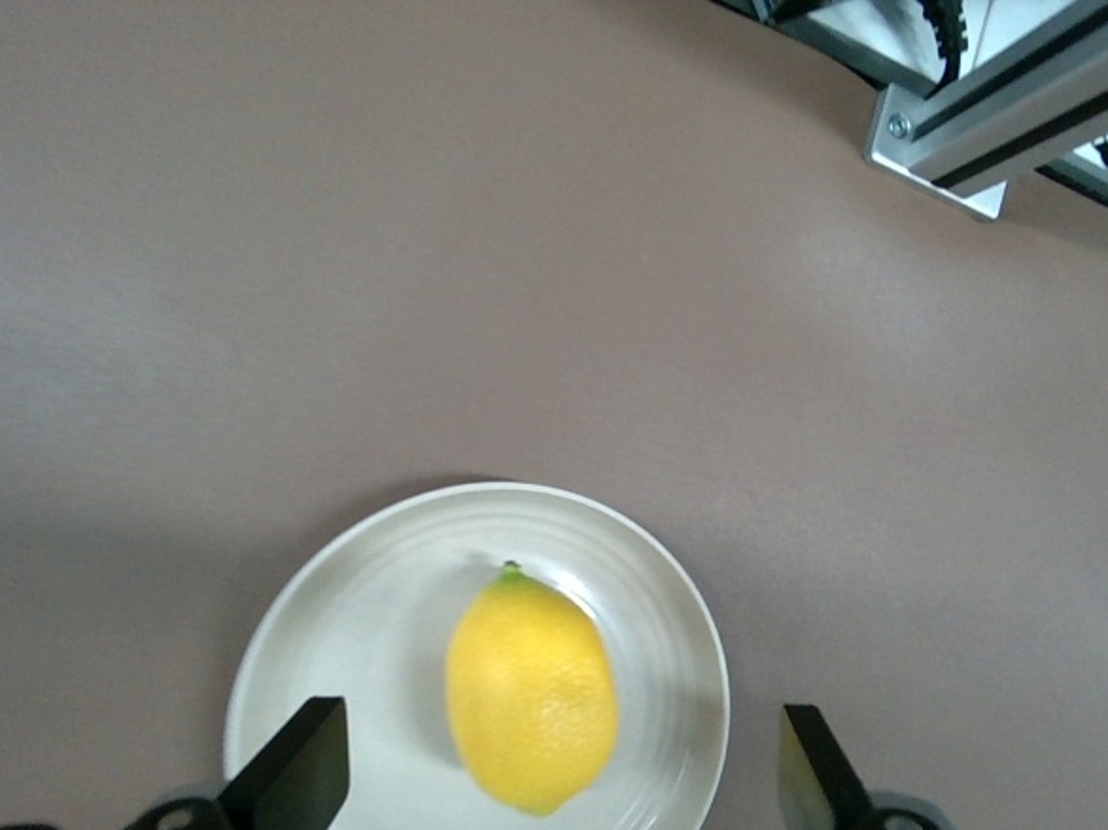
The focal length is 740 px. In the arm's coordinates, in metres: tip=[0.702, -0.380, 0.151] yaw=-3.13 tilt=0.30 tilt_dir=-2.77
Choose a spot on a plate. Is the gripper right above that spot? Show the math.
Plate: at (360, 628)
Going straight down, the gripper lands at: (505, 645)
Error right in the image ≈ -0.050 m
Error up in the image ≈ 0.001 m
Image right, in the arm's axes = (cos(yaw), sin(yaw)) = (cos(-3.13), sin(-3.13)) = (-1.000, -0.012)
Image up, in the arm's axes = (-sin(yaw), cos(yaw)) = (0.012, -1.000)
Move = error right × image right + error up × image up = -0.050 × (-1.000, -0.012) + 0.001 × (0.012, -1.000) = (0.050, 0.000) m
Target = tip + move = (0.702, -0.380) + (0.050, 0.000) = (0.752, -0.380) m
Length of the move = √(0.050² + 0.000²) = 0.050 m
Lined up (within 0.02 m)? 0.050 ≥ 0.02, so no
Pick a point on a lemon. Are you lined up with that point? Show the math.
Lemon: at (532, 700)
Going straight down, the gripper lands at: (505, 645)
Error right in the image ≈ 0.009 m
Error up in the image ≈ -0.017 m
Image right, in the arm's axes = (cos(yaw), sin(yaw)) = (cos(-3.13), sin(-3.13)) = (-1.000, -0.012)
Image up, in the arm's axes = (-sin(yaw), cos(yaw)) = (0.012, -1.000)
Move = error right × image right + error up × image up = 0.009 × (-1.000, -0.012) + (-0.017) × (0.012, -1.000) = (-0.009, 0.017) m
Target = tip + move = (0.702, -0.380) + (-0.009, 0.017) = (0.693, -0.363) m
Length of the move = √((-0.009)² + 0.017²) = 0.019 m
Lined up (within 0.02 m)? 0.019 < 0.02, so yes
